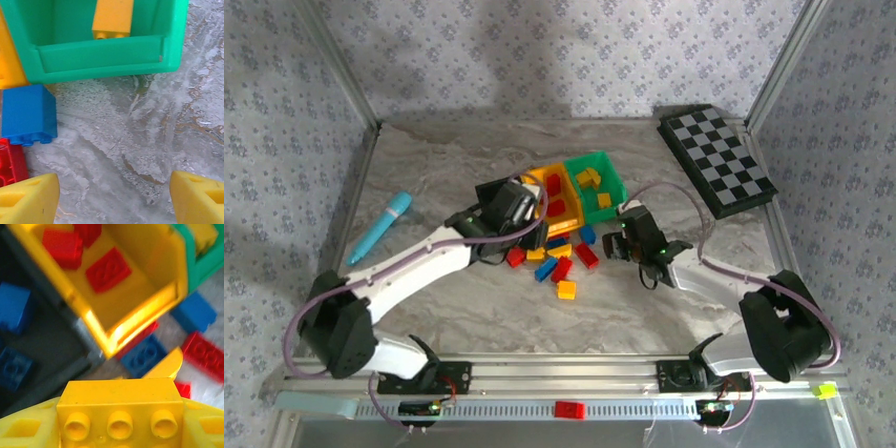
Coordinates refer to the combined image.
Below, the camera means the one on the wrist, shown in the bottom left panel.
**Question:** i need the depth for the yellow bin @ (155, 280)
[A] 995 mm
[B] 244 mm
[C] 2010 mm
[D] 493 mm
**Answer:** B

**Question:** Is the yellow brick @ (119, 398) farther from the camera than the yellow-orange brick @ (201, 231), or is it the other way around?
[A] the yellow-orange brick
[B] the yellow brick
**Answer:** A

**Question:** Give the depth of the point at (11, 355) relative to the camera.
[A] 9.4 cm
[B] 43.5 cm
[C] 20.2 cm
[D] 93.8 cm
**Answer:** C

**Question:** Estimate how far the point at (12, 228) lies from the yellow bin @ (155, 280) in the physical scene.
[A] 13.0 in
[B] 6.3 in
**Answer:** B

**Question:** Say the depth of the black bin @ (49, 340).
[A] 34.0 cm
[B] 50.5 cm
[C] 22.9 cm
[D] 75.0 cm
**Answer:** C

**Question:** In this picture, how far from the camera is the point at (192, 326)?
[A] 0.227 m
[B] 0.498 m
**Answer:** A

